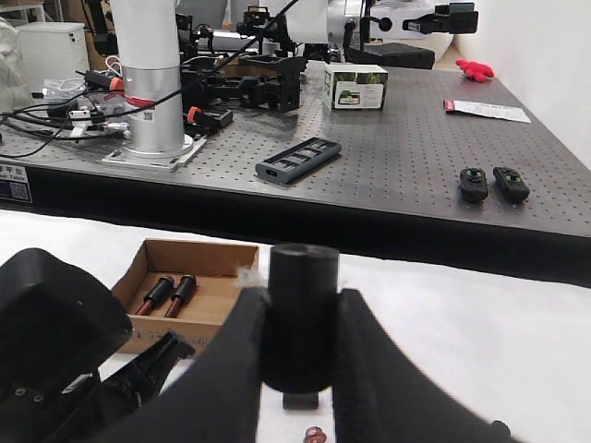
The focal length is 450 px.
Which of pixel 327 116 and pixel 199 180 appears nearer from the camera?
pixel 199 180

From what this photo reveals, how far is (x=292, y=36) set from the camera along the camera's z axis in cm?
77.1

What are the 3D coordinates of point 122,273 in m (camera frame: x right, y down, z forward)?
(-0.236, 0.098, 0.598)

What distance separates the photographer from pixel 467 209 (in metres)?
0.701

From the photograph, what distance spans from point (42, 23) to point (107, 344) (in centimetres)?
391.7

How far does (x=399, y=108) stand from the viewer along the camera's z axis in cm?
121.5

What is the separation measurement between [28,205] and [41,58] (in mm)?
3023

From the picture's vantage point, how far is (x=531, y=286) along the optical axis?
0.624m

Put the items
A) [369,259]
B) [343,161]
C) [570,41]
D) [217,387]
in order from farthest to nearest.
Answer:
[570,41] → [343,161] → [369,259] → [217,387]

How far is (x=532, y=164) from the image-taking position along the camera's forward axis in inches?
35.06

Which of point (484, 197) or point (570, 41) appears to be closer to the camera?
point (484, 197)

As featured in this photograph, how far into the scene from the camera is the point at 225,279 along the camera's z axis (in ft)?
1.937

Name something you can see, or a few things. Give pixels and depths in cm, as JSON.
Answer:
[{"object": "box", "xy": [199, 252], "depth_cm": 57.8}]

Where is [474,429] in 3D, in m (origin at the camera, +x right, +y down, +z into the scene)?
(0.024, 0.032, 0.063)

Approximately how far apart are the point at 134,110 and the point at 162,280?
33.8cm

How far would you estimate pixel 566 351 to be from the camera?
1.697 ft

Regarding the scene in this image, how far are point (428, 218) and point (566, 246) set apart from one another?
201 millimetres

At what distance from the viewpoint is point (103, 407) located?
0.934ft
